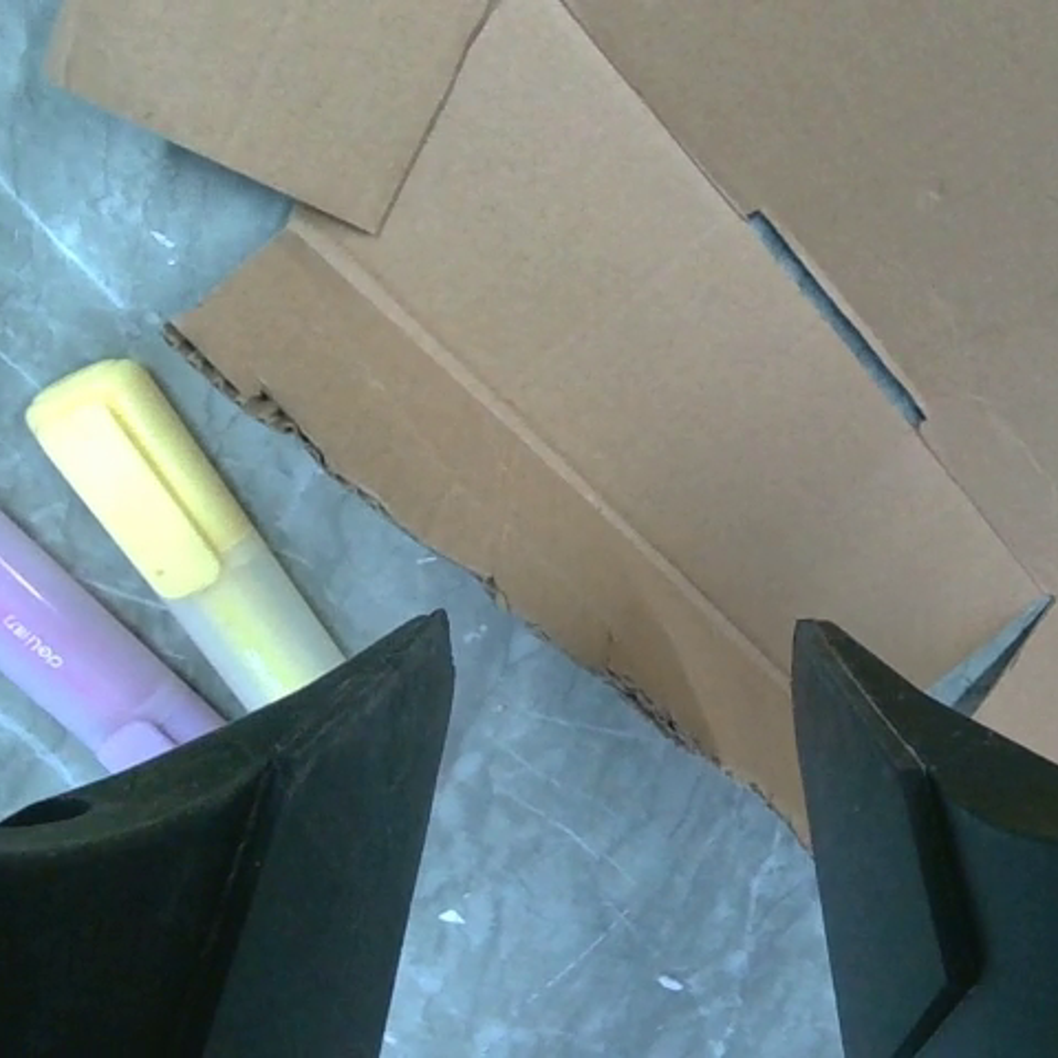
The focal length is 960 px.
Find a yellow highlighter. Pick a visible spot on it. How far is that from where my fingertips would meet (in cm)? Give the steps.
Where the fingertips would meet: pixel (619, 645), depth ≈ 14.9 cm
Yellow highlighter: pixel (111, 430), depth ≈ 17.5 cm
Forward = object depth - fingertip depth = 17.5 - 14.9 = 2.6 cm
Right of the fingertips ≈ -9.5 cm
Down from the fingertips ≈ -3.6 cm
Total distance = √(forward² + right² + down²) = √(2.6² + (-9.5)² + (-3.6)²) = 10.5 cm
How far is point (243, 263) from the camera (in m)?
0.18
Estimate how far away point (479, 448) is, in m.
0.20
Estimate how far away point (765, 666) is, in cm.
23.2
